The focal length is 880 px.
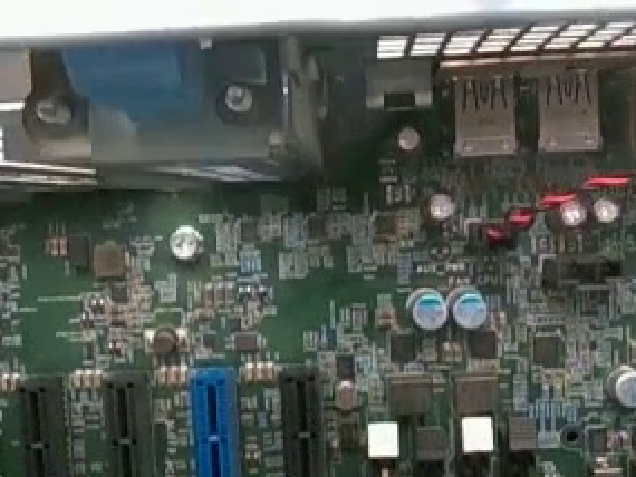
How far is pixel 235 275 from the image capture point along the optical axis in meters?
0.208

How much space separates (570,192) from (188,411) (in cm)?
10.3

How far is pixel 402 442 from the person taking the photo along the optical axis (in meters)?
0.205

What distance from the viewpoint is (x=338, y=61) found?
15.6 cm

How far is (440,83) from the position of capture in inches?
7.50

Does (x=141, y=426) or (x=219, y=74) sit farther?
(x=141, y=426)

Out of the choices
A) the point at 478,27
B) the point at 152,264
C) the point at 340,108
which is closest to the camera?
the point at 478,27

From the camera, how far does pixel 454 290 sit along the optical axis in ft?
0.674

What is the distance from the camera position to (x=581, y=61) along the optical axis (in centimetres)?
17.0

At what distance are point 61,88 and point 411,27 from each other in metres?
0.053

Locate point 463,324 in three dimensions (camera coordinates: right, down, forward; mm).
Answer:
(33, 20, 198)

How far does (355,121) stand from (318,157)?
0.027 m

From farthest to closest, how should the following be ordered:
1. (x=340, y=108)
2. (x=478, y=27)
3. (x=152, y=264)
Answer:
(x=152, y=264) → (x=340, y=108) → (x=478, y=27)

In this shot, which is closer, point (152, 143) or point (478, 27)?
point (478, 27)

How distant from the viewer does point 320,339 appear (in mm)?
208

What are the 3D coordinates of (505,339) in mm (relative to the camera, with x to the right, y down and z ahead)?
(44, 24, 206)

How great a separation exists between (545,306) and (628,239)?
0.081ft

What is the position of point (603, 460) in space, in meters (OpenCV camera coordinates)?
(0.067, 0.052, 0.204)

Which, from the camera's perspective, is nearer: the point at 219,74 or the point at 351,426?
the point at 219,74

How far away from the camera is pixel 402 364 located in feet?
0.679

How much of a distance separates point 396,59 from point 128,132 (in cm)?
8.1

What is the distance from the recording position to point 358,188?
206 mm
